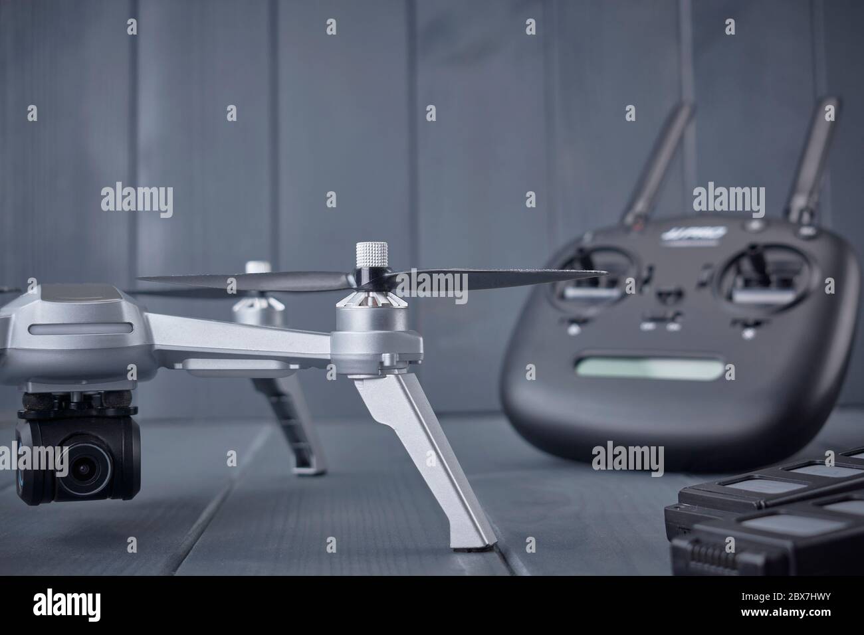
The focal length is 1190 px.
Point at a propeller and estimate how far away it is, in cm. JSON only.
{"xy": [373, 276], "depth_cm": 44.7}
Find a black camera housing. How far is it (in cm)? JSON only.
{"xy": [85, 447], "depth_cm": 47.7}
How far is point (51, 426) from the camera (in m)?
0.477
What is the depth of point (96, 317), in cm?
45.9
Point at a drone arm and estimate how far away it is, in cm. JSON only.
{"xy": [234, 347], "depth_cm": 47.5}
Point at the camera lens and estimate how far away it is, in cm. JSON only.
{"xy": [86, 469], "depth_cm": 48.1}
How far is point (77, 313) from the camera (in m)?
0.456
